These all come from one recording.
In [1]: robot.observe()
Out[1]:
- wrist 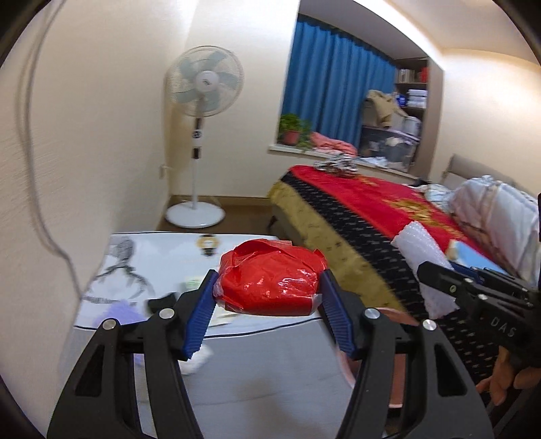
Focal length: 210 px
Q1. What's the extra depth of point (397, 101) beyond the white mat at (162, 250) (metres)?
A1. approx. 1.583 meters

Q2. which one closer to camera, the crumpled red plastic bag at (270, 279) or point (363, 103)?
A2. the crumpled red plastic bag at (270, 279)

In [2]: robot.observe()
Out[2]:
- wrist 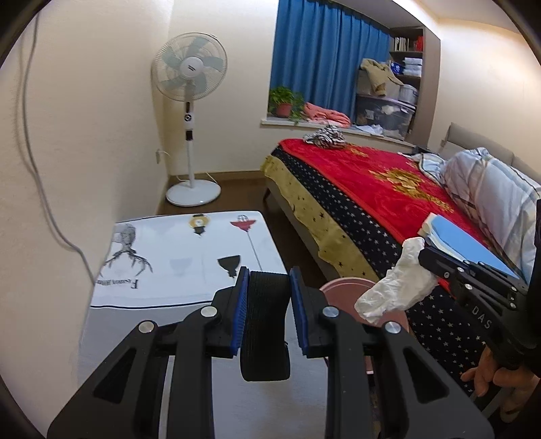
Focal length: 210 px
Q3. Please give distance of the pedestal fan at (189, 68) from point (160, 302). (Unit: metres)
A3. approx. 1.100 meters

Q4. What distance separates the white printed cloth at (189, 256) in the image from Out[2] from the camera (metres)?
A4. approx. 0.488 meters

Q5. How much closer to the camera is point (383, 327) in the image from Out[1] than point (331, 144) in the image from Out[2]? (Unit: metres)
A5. 0.914 meters

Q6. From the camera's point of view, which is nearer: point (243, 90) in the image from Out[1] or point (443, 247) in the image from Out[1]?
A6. point (443, 247) in the image from Out[1]

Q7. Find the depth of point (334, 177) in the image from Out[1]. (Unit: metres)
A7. approx. 0.973 meters

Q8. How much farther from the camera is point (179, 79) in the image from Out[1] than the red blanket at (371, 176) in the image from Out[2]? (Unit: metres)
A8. 0.114 meters

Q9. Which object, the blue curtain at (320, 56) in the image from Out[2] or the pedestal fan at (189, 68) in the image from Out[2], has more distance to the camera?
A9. the blue curtain

